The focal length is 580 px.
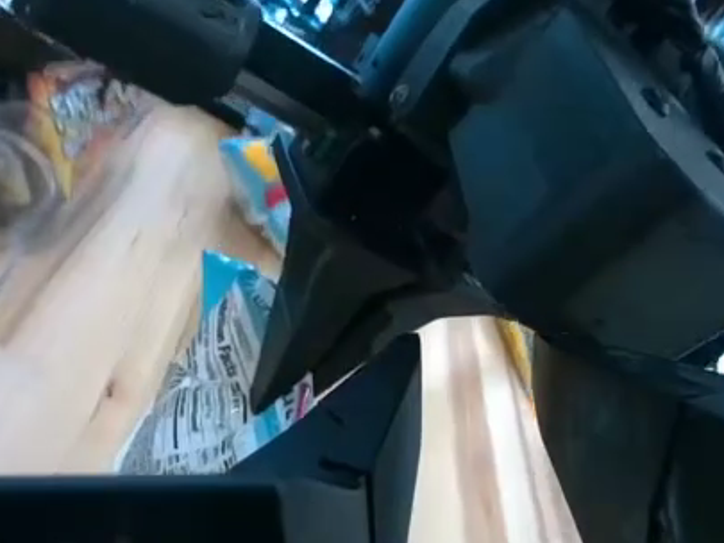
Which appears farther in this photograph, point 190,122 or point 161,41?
point 190,122

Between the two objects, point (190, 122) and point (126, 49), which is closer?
point (126, 49)

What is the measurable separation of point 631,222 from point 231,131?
55.2 cm

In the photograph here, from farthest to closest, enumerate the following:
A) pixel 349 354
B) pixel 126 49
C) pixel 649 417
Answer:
pixel 349 354
pixel 126 49
pixel 649 417

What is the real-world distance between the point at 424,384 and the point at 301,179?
0.374m

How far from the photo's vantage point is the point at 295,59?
0.130 m

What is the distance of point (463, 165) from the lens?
0.374ft

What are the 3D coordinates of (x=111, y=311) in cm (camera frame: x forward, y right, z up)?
(36.0, -14.7, -2.4)

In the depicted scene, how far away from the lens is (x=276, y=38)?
0.125m

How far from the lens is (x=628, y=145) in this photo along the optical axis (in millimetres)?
87

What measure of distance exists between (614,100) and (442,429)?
1.327 feet

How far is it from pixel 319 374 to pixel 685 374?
0.393ft

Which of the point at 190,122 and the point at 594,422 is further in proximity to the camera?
the point at 190,122

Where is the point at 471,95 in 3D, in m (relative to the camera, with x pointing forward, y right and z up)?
(0.120, 0.023, 0.037)

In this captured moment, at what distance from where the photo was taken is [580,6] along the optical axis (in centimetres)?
11.3

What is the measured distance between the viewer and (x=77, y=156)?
0.341 meters

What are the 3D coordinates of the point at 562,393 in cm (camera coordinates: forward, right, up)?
(8.8, 3.1, -1.9)

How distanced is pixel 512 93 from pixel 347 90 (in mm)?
45

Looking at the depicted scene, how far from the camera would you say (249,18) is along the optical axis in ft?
0.370

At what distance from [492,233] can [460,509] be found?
35.9cm

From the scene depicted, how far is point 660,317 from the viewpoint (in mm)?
100

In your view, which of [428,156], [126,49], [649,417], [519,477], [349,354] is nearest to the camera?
[649,417]

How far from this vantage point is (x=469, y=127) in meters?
0.117
